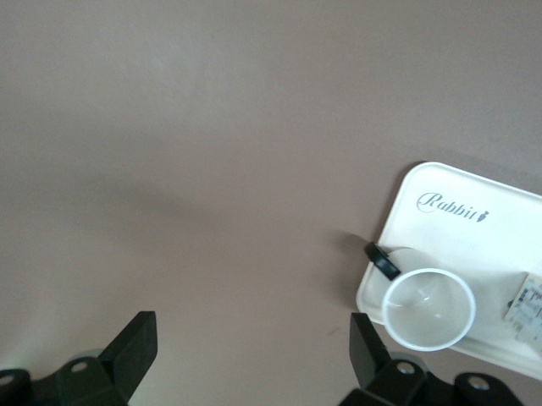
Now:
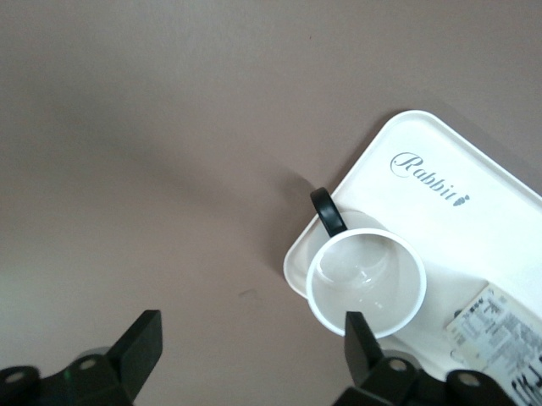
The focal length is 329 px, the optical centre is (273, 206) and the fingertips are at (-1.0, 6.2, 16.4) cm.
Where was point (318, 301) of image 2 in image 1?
[393, 325]
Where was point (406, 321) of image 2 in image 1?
[470, 322]
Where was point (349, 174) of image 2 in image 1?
[388, 222]
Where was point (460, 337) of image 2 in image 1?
[518, 325]
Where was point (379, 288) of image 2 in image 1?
[438, 302]
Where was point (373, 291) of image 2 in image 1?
[434, 305]
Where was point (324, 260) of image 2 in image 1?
[392, 294]
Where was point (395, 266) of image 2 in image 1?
[445, 282]
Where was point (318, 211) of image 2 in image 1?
[375, 264]
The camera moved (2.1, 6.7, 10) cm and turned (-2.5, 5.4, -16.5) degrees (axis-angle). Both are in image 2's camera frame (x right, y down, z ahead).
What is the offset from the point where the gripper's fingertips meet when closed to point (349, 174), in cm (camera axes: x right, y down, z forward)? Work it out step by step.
In image 1: (388, 222)
Lens distortion: small
With the camera's turn undone = (388, 222) rotated by (2.5, -5.4, 16.5) degrees = (347, 234)
Disparity in y = 234 - 174 = 60 px
Pixels from centre = 234 - 206 = 28 px
Depth = (focal length · move down - pixels from centre · move ahead) / disparity = (329 · 6.7 - 28 · 10) / 60 = (2204.3 - 280) / 60 = 1924.3 / 60 = 32.1 cm
Right of the camera = (x - centre x) · depth / focal length = (349 - 273) · 32.1 / 329 = 7.4 cm
Down from the camera = (y - centre y) · depth / focal length = (174 - 206) · 32.1 / 329 = -3.1 cm
From the fingertips = (right, down, depth) - fingertips = (7.4, -3.1, 32.1) - (-1.0, 6.2, 16.4) = (8.4, -9.3, 15.7) cm
Between the fingers? no
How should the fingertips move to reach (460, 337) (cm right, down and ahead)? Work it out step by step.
In image 1: (518, 325)
Lens distortion: small
With the camera's turn undone = (518, 325) rotated by (2.5, -5.4, 16.5) degrees = (432, 358)
Disparity in x = 432 - 460 = -28 px
Pixels from centre = 432 - 273 = 159 px
Depth = (focal length · move right - pixels from centre · move ahead) / disparity = (329 · 2.1 - 159 · 10) / (-28) = (690.9 - 1590) / (-28) = -899.1 / (-28) = 32.1 cm
Right of the camera ≈ 18.4 cm
Down from the camera ≈ 13.0 cm
From the fingertips = (right, down, depth) - fingertips = (18.4, 13.0, 32.1) - (-1.0, 6.2, 16.4) = (19.4, 6.8, 15.7) cm
Between the fingers? no
